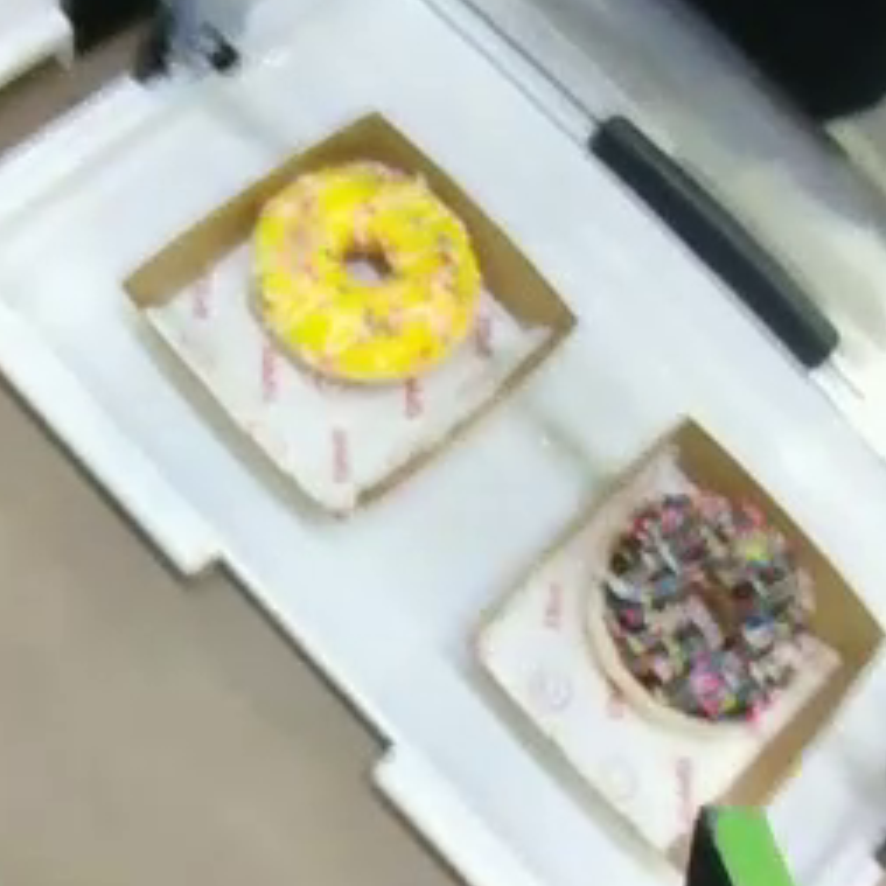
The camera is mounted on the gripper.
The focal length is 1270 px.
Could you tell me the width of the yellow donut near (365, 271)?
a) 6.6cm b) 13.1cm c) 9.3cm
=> c
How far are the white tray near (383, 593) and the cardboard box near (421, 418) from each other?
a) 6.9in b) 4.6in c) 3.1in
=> c
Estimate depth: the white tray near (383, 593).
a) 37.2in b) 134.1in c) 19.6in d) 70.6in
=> c
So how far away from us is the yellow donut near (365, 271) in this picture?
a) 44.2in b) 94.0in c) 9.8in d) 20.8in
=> d
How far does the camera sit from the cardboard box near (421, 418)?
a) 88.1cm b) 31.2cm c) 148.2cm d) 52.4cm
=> d
